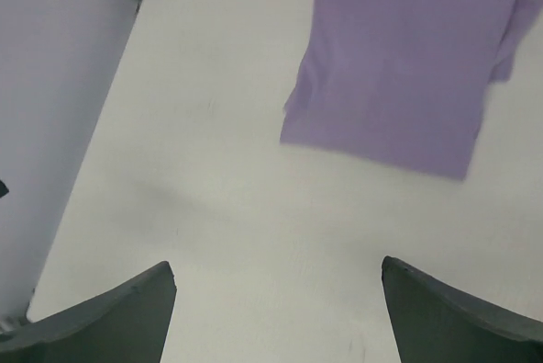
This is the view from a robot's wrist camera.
What is the depth gap between the gripper fingertips and the purple cloth at pixel x=395, y=73, along the approach direction only?
355 mm
The purple cloth at pixel x=395, y=73 right of the gripper? Reply YES or NO.
YES
